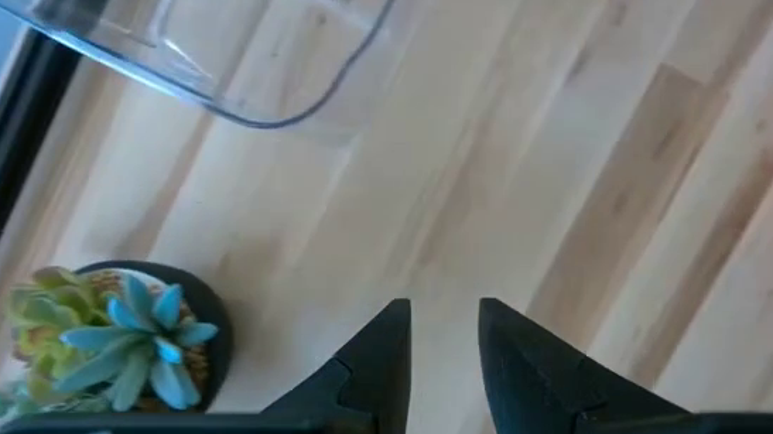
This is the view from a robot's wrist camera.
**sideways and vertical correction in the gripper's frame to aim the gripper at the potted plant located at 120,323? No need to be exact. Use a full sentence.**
To center the potted plant located at 120,323 on the tool axis, the gripper moves 13 cm left and 4 cm down.

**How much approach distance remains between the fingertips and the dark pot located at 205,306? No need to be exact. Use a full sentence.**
The forward offset of the dark pot located at 205,306 from the gripper's fingertips along the gripper's pointing direction is 13 cm.

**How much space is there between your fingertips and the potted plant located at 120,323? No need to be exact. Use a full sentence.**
The distance from the fingertips to the potted plant located at 120,323 is 15 cm.

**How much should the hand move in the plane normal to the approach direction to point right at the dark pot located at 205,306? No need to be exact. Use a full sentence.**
The sideways and vertical offset from the gripper's axis to the dark pot located at 205,306 is 12 cm left and 6 cm down.

